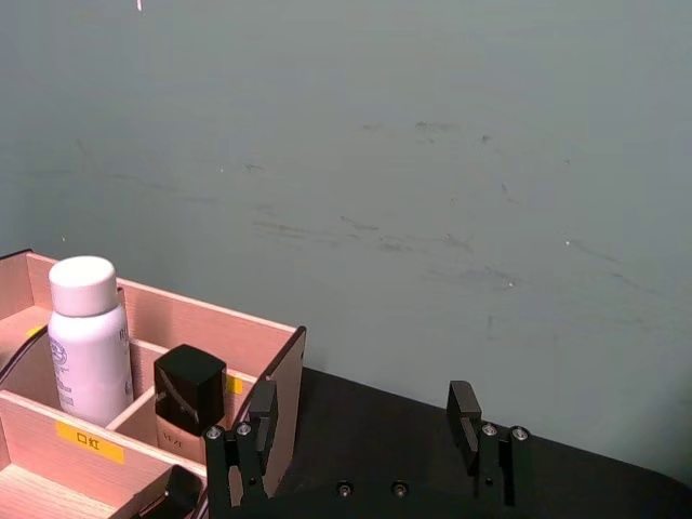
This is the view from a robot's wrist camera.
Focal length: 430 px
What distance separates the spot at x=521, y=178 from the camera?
37.2 centimeters

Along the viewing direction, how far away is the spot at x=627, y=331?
39.2 centimeters

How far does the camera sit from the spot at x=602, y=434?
43.6 centimeters

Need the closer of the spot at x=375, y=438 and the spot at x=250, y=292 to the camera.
The spot at x=375, y=438

